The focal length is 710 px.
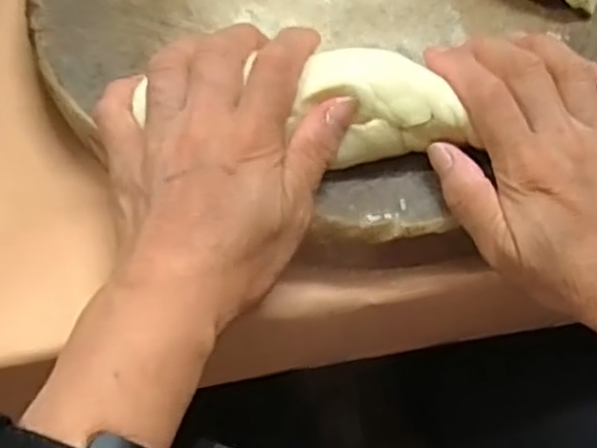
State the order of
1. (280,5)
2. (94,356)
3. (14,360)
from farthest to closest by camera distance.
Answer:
(280,5)
(14,360)
(94,356)

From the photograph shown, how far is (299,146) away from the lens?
0.297 meters

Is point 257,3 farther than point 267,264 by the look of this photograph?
Yes

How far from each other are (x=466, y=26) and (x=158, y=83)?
0.542 ft

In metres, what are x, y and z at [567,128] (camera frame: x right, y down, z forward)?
(0.118, -0.042, 0.297)

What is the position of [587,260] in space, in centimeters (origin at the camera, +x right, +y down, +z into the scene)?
(12.1, 1.6, 28.5)

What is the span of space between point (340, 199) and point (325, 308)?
5.9 cm

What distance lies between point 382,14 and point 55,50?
0.546ft

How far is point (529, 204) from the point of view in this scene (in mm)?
289

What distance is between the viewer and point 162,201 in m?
0.294

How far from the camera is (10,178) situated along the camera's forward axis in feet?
1.232

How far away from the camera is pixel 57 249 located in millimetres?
362

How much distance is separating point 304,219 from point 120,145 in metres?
0.088

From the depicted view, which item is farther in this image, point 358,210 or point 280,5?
point 280,5

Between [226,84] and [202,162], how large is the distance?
0.037m

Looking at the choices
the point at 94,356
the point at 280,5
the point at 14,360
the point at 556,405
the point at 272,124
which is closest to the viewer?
the point at 94,356

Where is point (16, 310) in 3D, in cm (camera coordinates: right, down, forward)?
(-12.7, 3.8, 34.5)

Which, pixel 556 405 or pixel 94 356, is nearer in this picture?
pixel 94 356

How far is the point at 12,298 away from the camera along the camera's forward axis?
0.347m

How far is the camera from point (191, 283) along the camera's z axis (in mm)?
274

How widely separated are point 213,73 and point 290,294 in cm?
11.0

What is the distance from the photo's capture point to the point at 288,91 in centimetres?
30.0

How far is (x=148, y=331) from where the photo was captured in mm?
268
